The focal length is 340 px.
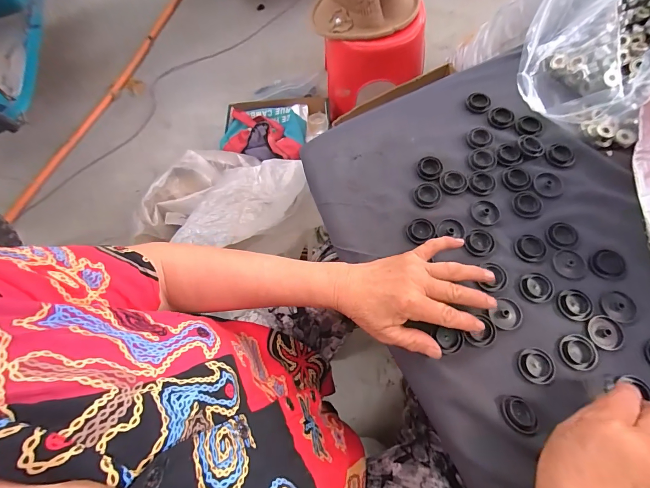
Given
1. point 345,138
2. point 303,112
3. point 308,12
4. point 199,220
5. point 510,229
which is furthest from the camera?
point 308,12

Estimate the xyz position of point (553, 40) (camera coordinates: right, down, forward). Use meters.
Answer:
(0.308, -0.274, 0.453)

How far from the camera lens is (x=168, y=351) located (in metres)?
0.27

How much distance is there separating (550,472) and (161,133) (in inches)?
49.82

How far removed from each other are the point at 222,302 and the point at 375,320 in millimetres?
167

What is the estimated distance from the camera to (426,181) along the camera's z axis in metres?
0.43

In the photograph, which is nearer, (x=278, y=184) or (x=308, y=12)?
(x=278, y=184)

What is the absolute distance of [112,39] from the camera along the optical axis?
1405 millimetres

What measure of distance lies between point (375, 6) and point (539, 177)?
0.70 m

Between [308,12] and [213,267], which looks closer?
[213,267]

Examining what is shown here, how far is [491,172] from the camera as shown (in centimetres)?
42.8

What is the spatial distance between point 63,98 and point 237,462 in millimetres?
1534

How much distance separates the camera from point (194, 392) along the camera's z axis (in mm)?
244

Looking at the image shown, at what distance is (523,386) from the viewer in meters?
0.34

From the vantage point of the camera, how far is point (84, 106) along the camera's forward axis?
1.25 metres

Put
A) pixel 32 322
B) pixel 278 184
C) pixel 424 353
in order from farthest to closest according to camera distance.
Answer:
pixel 278 184 → pixel 424 353 → pixel 32 322

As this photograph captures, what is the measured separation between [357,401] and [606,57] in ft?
2.48

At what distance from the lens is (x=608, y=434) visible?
0.24 m

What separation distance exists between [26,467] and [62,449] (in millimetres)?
13

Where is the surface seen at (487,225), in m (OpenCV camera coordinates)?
(0.194, -0.023, 0.401)

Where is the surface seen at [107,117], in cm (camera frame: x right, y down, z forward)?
(-74.7, -43.2, 115.4)

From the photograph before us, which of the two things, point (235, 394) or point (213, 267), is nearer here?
point (235, 394)

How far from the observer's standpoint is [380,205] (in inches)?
16.74
